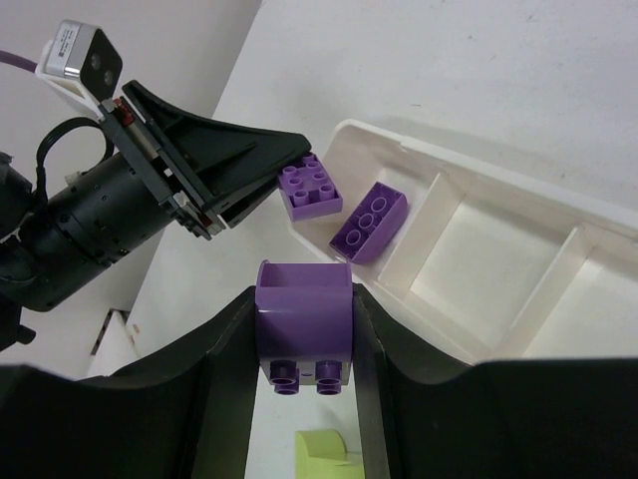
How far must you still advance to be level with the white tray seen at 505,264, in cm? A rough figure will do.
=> Approximately 6 centimetres.
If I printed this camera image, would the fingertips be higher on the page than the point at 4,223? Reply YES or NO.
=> NO.
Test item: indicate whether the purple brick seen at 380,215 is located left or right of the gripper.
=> Right, I think.
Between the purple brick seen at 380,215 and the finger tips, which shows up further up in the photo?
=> In the photo, the purple brick seen at 380,215 appears further up.
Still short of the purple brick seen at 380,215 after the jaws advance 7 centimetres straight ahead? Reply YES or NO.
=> YES
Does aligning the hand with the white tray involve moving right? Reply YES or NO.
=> YES
